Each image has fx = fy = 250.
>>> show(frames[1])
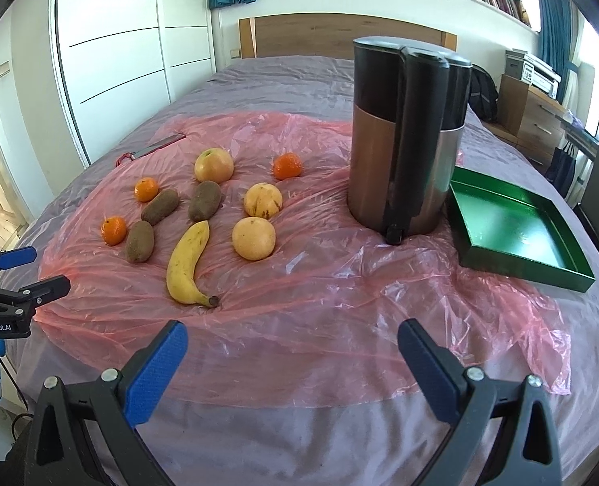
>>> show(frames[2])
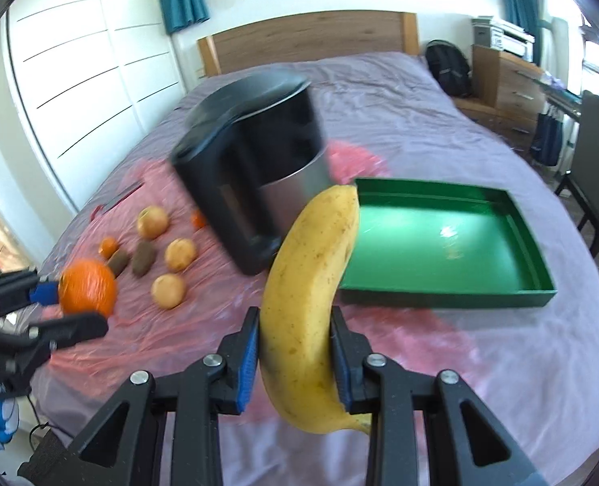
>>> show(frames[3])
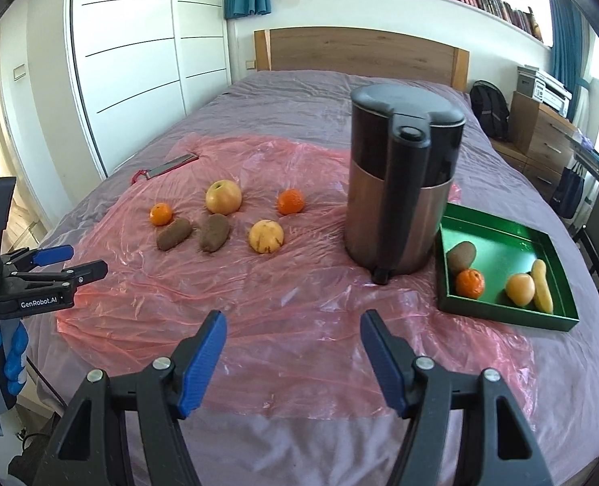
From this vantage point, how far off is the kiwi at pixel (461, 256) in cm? 30.2cm
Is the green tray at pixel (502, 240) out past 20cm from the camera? yep
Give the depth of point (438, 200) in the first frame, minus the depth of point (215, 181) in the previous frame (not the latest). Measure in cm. 10.6cm
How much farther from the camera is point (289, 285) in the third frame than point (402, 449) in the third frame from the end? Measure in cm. 18.1cm
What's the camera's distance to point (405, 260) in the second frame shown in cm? 30.4cm
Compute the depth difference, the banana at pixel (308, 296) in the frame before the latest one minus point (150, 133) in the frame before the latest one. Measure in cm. -90.8cm
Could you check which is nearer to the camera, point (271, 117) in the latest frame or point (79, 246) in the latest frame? point (79, 246) in the latest frame
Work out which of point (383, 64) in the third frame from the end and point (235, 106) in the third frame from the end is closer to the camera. point (383, 64) in the third frame from the end
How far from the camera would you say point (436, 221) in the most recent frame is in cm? 28.4cm
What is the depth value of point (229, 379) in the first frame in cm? 17.1cm
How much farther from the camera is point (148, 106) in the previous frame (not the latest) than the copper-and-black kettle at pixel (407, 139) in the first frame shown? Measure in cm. 109.0cm
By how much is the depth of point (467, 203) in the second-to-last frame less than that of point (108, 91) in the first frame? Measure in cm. 37.3cm
